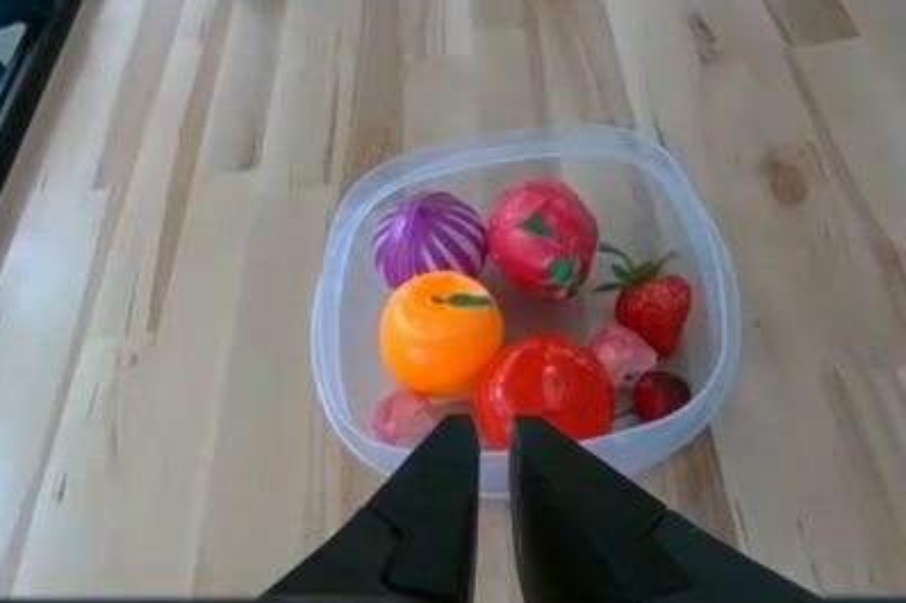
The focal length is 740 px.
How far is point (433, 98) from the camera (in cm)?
45.7
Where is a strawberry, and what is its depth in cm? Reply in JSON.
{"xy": [663, 390], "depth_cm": 29.1}
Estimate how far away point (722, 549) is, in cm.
6.8
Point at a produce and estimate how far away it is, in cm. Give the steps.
Position in the image: (540, 224)
Opposite edges: (489, 217), (593, 251)
Size in pixels = sqrt((593 - 489)^2 + (251 - 217)^2) = 109 px
Real size: about 4.6 cm
Distance from the camera = focal length * real size / size in pixels = 740 * 4.6 / 109 = 31.2 cm
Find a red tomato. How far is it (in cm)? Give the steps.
Position in the image: (540, 378)
Opposite edges: (477, 396), (608, 381)
Size in pixels = sqrt((608 - 477)^2 + (396 - 381)^2) = 132 px
Real size: about 5.0 cm
Distance from the camera = focal length * real size / size in pixels = 740 * 5.0 / 132 = 28.0 cm
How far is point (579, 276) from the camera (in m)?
0.310
